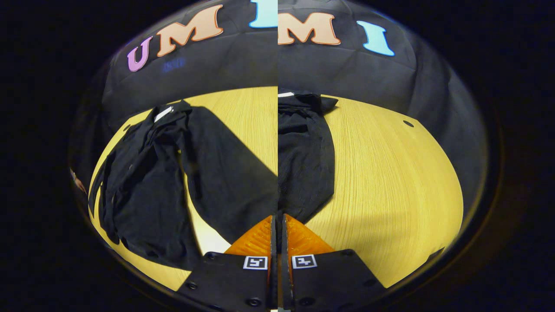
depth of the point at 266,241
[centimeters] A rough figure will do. Close to 9 centimeters.
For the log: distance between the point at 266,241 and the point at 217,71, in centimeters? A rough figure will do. The distance is about 88 centimeters.
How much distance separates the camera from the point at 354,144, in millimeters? Somewhere near 289 millimeters.
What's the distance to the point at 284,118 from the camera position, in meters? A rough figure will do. Roughly 0.31 meters.
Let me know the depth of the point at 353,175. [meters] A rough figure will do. Roughly 0.23 meters.
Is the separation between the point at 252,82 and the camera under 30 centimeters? no
